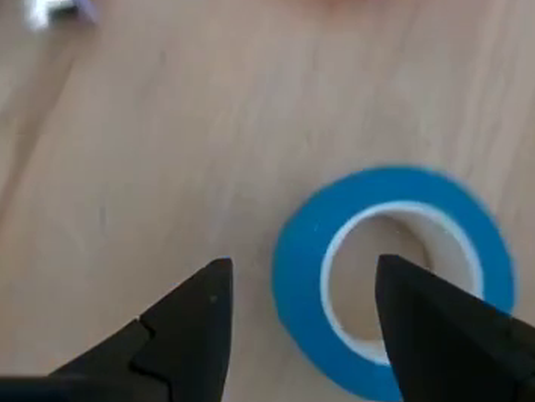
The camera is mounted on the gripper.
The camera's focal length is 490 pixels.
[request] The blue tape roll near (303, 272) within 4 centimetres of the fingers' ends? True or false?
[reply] True
